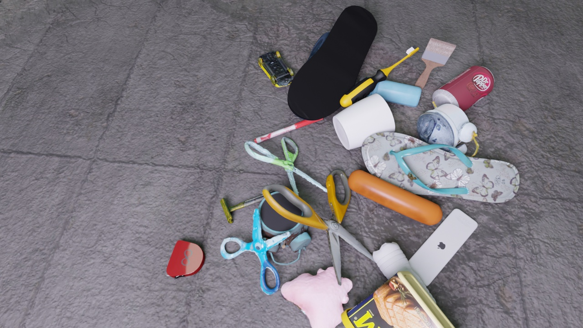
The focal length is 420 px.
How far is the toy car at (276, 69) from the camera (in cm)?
87.6
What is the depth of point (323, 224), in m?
0.650
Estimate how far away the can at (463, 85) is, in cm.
80.4
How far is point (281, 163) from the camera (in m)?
0.711
